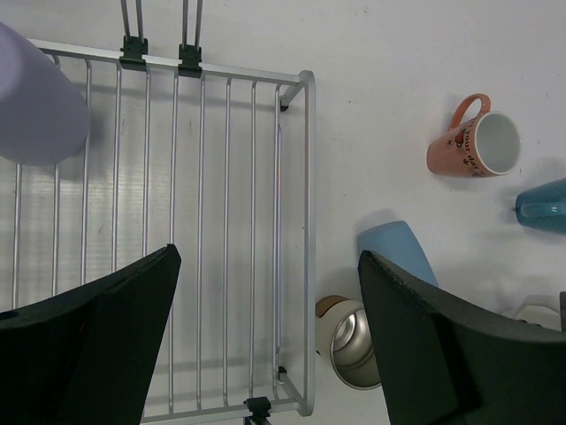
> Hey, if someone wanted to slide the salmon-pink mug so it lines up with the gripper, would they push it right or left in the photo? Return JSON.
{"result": "left"}
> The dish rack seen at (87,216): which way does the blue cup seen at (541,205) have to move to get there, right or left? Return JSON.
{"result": "left"}
